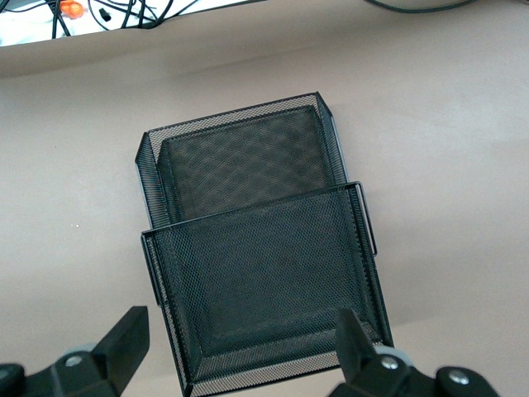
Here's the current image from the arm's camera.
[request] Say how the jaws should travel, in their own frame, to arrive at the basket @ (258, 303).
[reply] right by 0.1 centimeters, down by 13.7 centimeters and forward by 31.3 centimeters
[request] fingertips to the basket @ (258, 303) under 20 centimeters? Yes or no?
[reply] no
